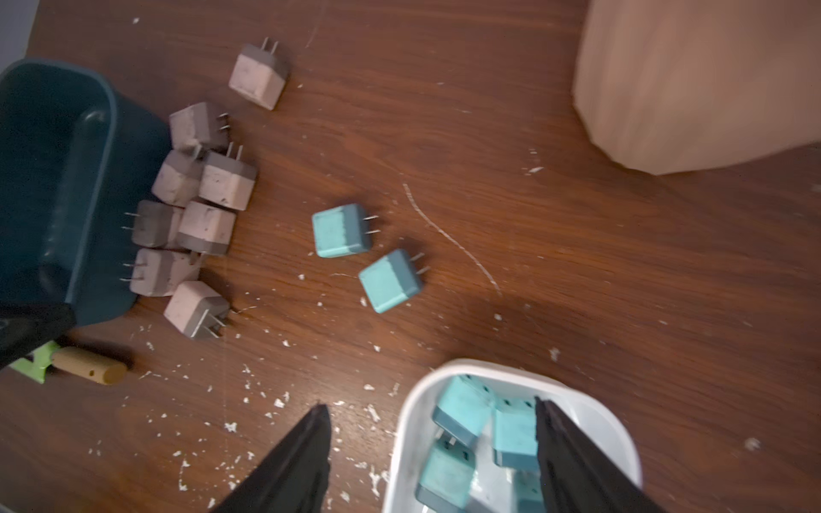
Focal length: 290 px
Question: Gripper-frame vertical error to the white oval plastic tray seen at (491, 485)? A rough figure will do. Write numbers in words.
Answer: Down: twenty centimetres.

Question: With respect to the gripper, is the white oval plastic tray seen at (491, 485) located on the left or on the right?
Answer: Right.

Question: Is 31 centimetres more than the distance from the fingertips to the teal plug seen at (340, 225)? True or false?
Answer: True.

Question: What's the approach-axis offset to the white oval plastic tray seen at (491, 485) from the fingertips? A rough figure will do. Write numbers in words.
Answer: Eight centimetres.

